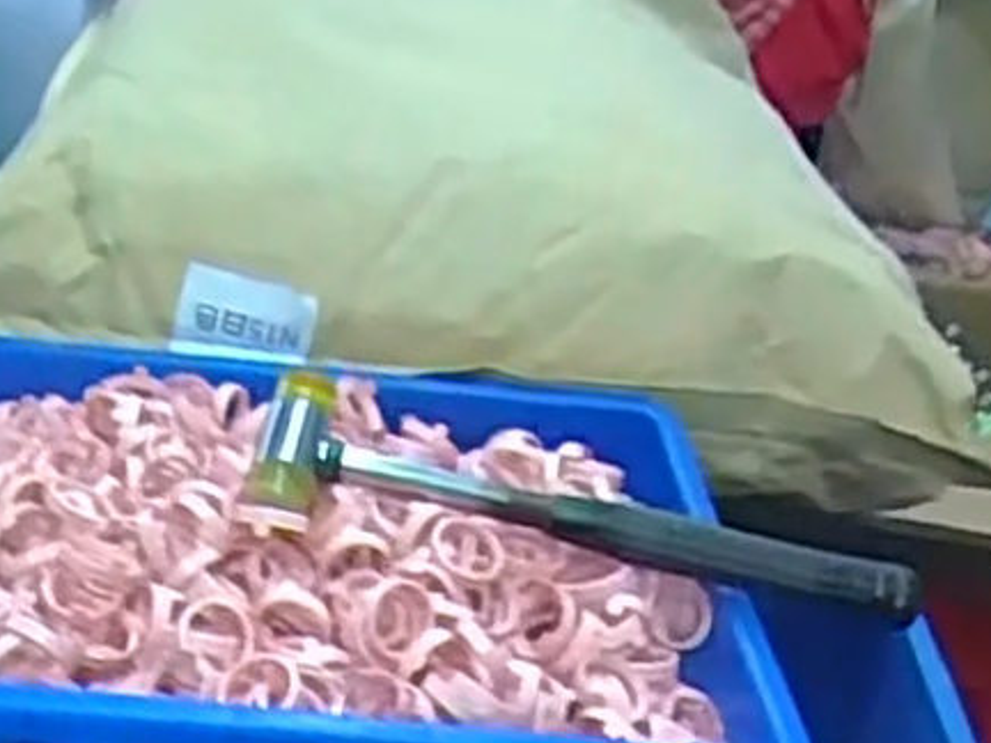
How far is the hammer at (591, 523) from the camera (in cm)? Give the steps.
Edge pixels: (268, 411), (905, 622)
True size across the view ~ 24.3 cm
Size in the image = sqrt((905 - 268)**2 + (622 - 411)**2) = 671 px
Focal length ~ 1570 px
Distance from the camera = focal length * true size / size in the image = 1570 * 24.3 / 671 = 56.9 cm
